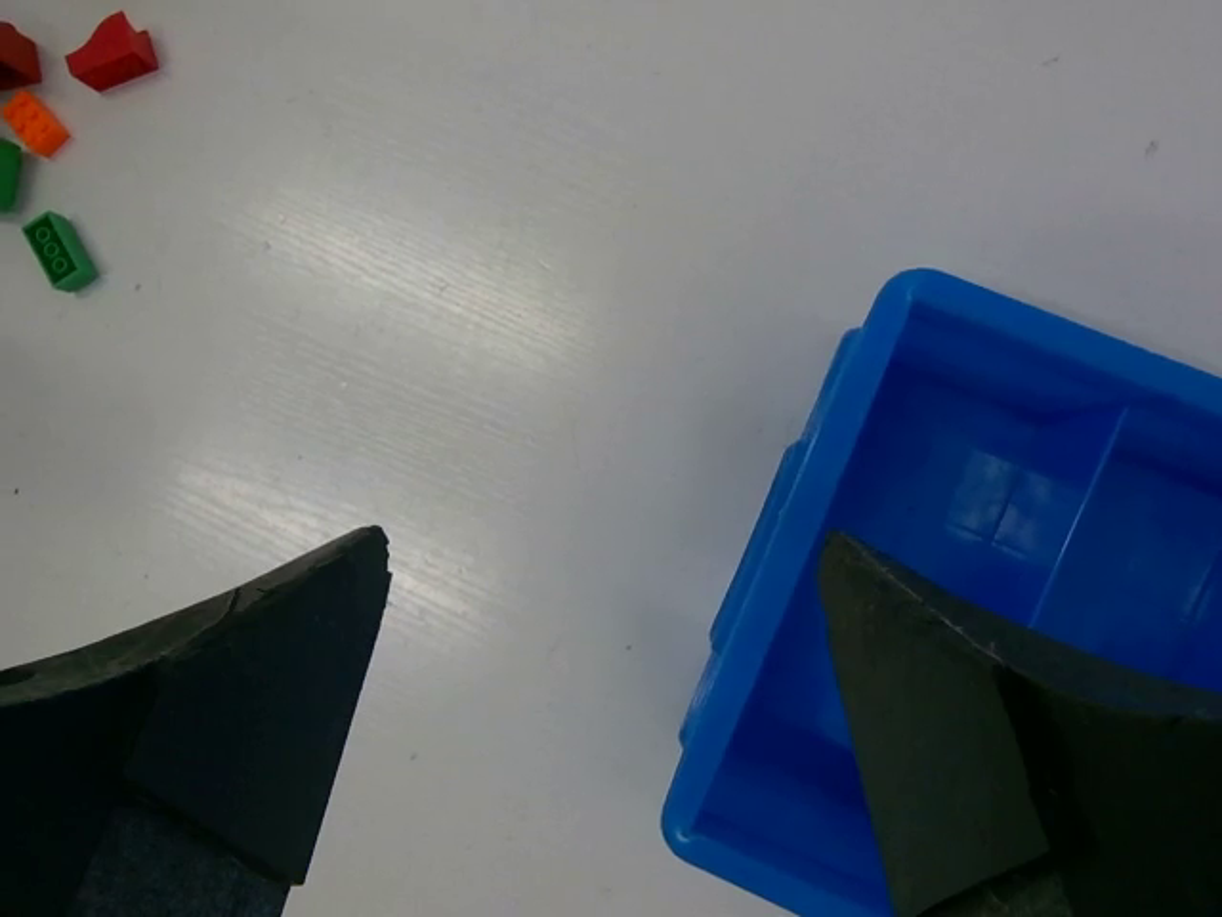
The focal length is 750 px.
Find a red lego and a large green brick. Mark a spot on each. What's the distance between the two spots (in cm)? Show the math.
Red lego: pixel (117, 56), depth ≈ 32.6 cm
Large green brick: pixel (58, 247), depth ≈ 33.1 cm
Difference across the image ≈ 8.8 cm
Depth difference = 33.1 − 32.6 = 0.5 cm
Straight-line distance = √(difference across the image² + depth difference²) = √(8.8² + 0.5²) = 8.8 cm
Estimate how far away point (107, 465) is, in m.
0.339
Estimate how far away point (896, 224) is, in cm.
31.0
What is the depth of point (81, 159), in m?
0.342
